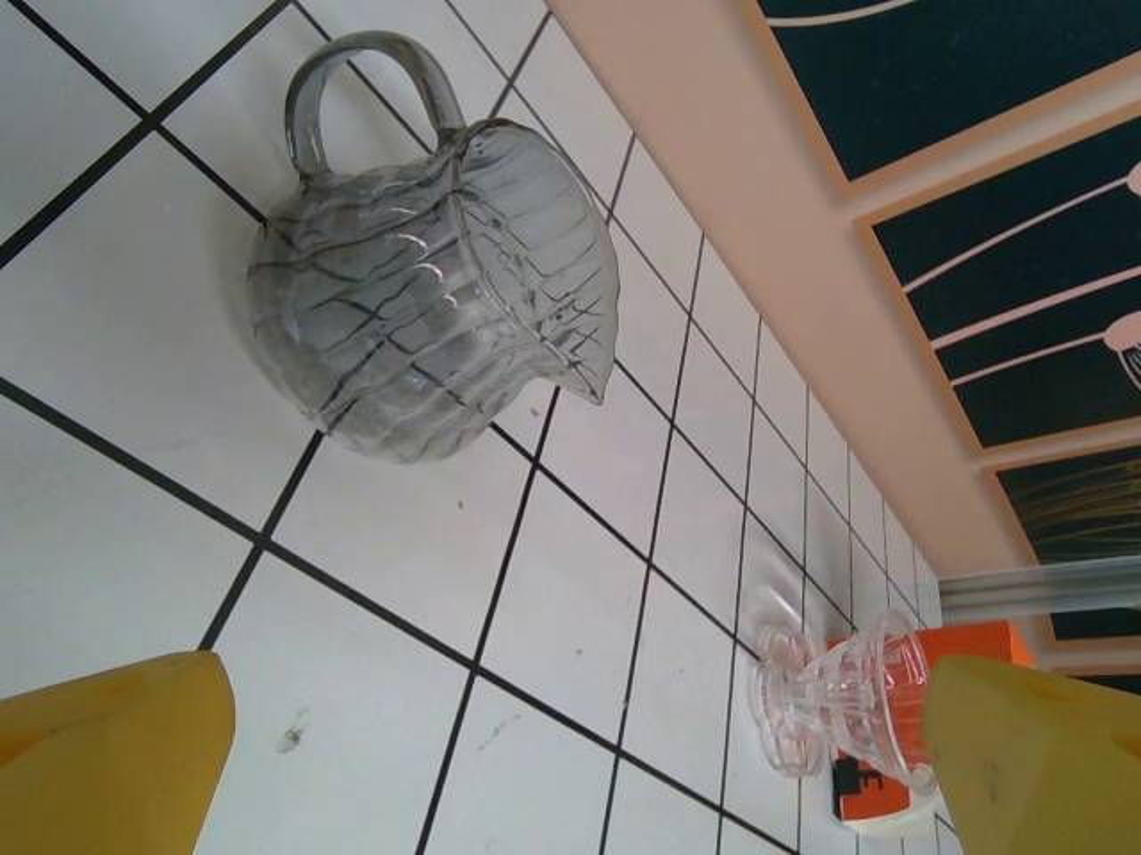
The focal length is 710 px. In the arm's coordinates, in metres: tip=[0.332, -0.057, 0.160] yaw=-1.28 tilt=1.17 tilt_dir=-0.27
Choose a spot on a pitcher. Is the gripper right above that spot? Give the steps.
Pitcher: at (434, 284)
Going straight down, the gripper lands at: (113, 718)
Offset right in the image: about 0.026 m
Offset up in the image: about 0.113 m
Image right, in the arm's axes = (cos(yaw), sin(yaw)) = (cos(-1.28), sin(-1.28)) = (0.287, -0.958)
Image up, in the arm's axes = (-sin(yaw), cos(yaw)) = (0.958, 0.287)
Move = offset right * image right + offset up * image up = 0.026 * (0.287, -0.958) + 0.113 * (0.958, 0.287) = (0.116, 0.008) m
Goal = tip + move = (0.332, -0.057) + (0.116, 0.008) = (0.448, -0.049) m
Length of the move = sqrt(0.116^2 + 0.008^2) = 0.116 m
Lined up (within 0.02 m)? 0.116 >= 0.02, so no
